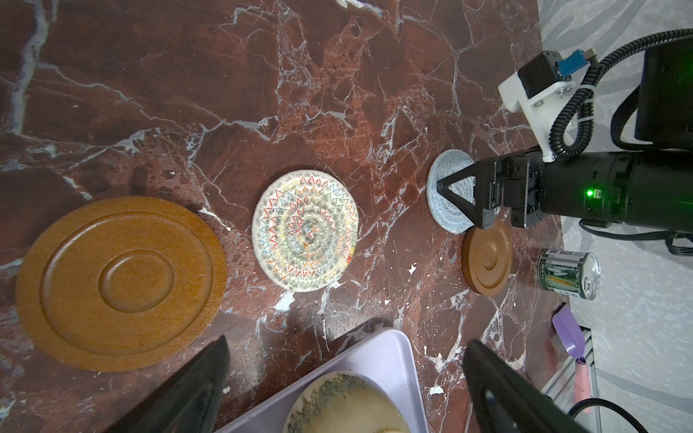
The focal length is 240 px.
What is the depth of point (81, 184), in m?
0.16
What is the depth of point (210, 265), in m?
0.19
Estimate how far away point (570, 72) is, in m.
0.22
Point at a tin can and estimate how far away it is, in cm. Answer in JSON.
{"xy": [569, 274], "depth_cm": 40.7}
